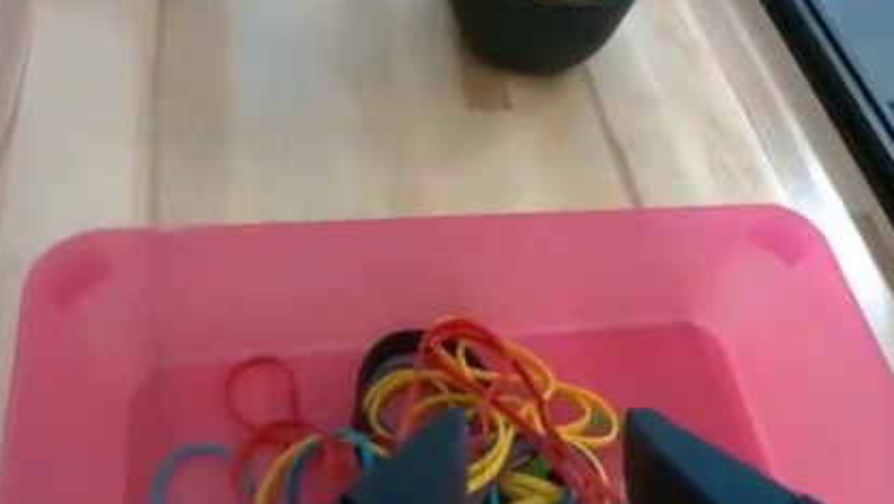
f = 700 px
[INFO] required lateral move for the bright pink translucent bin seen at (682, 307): right
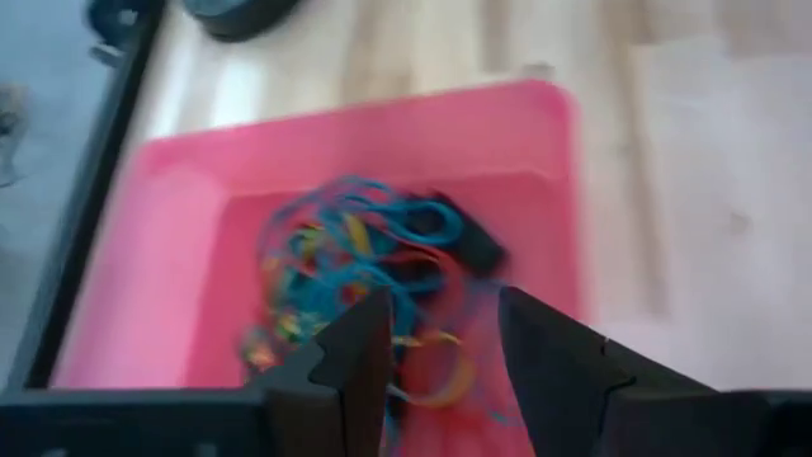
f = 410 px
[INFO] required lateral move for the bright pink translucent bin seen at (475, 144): right
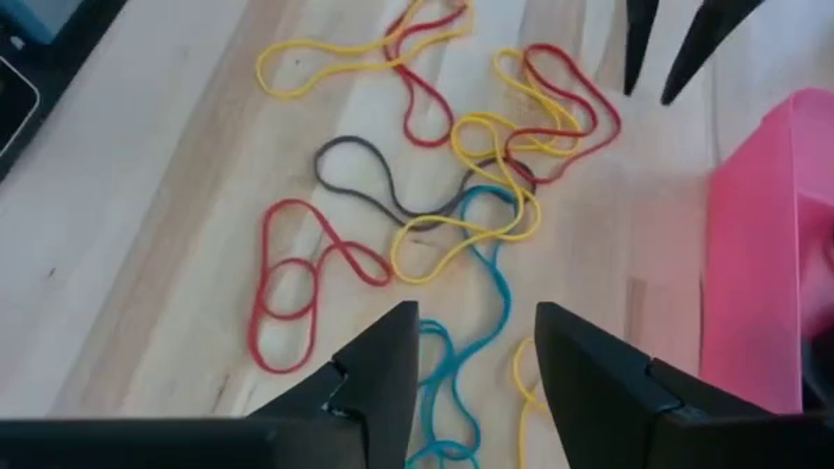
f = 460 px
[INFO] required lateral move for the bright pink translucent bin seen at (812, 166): right
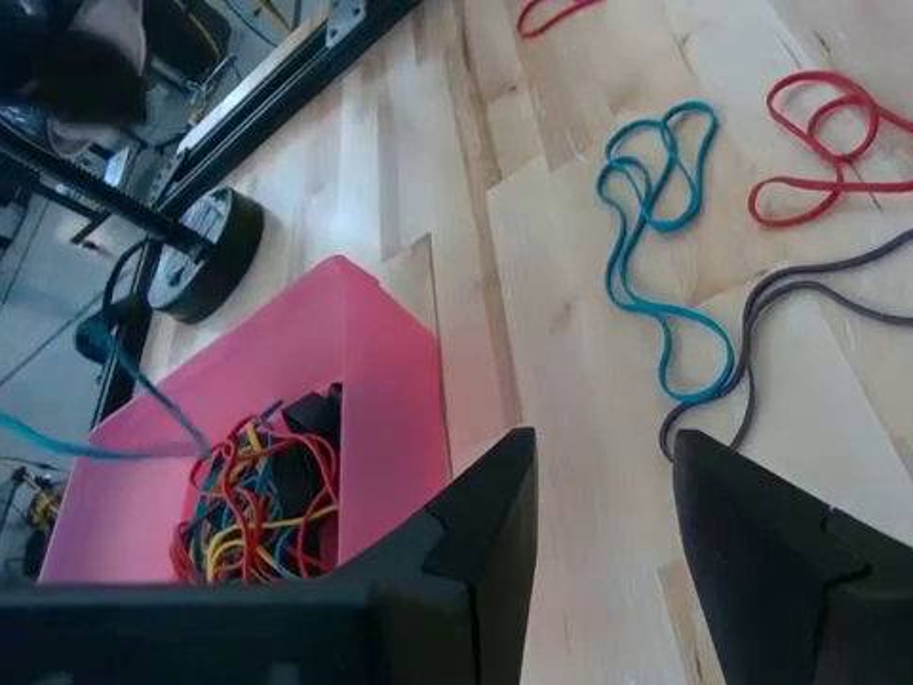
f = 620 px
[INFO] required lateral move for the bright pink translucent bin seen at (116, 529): left
